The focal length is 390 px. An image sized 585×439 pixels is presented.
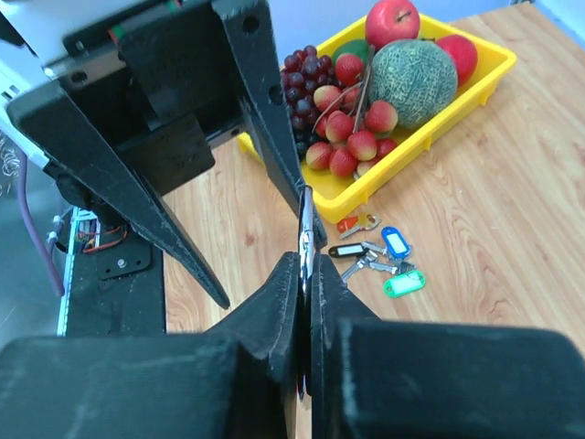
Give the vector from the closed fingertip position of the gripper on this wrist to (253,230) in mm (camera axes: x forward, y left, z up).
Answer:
(366, 49, 2)

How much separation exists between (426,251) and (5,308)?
0.531m

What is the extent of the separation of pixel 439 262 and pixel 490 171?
15.8 centimetres

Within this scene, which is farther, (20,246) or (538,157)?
(20,246)

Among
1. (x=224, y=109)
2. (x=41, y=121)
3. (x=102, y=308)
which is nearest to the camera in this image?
(x=41, y=121)

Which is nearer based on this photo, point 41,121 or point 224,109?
point 41,121

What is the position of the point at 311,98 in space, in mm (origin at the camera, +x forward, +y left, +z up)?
(523, -25, 162)

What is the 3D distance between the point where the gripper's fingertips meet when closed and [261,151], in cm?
7.8

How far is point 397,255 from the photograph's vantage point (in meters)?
0.455

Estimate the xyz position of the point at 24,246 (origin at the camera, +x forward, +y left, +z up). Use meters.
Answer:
(0.556, 0.375, -0.038)

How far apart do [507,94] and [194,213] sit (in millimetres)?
498

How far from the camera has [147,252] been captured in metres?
0.511

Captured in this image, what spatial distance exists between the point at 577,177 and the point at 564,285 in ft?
0.523

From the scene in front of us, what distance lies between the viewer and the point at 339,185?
0.527 metres

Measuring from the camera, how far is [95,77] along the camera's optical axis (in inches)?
6.16

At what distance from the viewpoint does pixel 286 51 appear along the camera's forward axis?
2.387 feet

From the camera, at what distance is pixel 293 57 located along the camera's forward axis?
54.1 cm

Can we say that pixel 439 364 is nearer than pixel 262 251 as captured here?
Yes

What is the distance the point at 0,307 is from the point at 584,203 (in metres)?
0.742

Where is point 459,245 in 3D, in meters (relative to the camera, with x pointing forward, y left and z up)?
(0.459, -0.198, -0.031)

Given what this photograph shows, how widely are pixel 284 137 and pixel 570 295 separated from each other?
0.394 metres

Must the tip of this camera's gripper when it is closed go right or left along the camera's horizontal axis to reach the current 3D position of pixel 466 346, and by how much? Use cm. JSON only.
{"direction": "right", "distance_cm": 1.6}

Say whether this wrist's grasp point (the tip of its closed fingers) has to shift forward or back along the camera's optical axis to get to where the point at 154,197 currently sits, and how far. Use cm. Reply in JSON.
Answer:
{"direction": "forward", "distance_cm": 2.5}

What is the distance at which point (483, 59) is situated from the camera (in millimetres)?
560

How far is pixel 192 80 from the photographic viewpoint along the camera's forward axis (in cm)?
17.6

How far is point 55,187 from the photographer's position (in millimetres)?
609

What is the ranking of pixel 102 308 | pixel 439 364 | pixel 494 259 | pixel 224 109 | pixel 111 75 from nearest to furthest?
pixel 439 364 < pixel 111 75 < pixel 224 109 < pixel 494 259 < pixel 102 308
